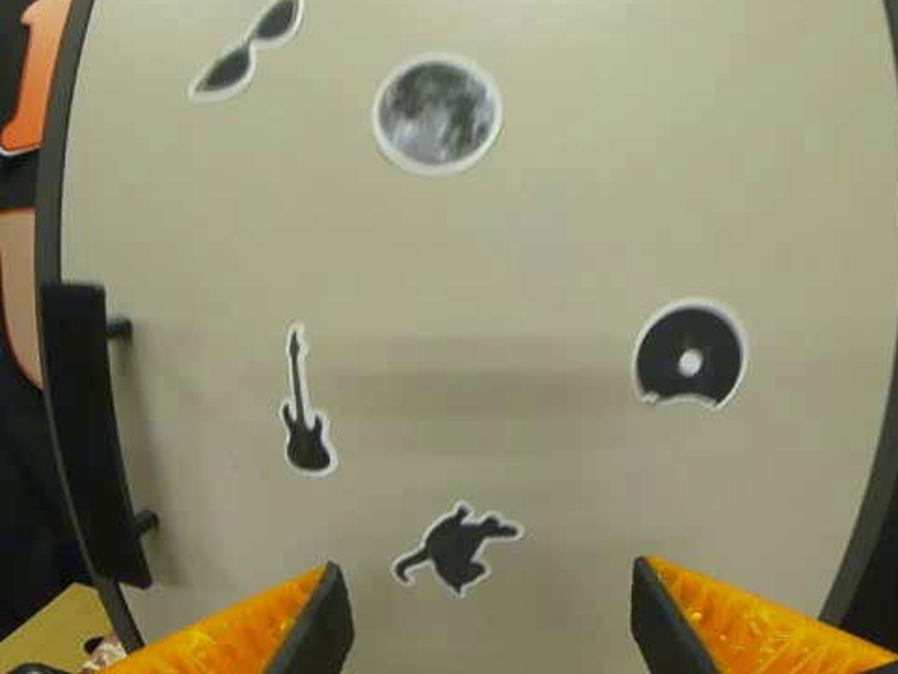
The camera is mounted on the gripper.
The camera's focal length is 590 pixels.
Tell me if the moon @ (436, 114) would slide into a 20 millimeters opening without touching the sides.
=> No
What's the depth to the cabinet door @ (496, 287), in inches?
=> ~8.9 inches
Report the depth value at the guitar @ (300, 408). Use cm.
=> ~23.1 centimeters
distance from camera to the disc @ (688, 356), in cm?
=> ~22.8 centimeters
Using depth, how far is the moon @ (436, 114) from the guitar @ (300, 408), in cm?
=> ~14.4 centimeters
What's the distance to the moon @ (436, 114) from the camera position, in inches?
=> ~8.6 inches
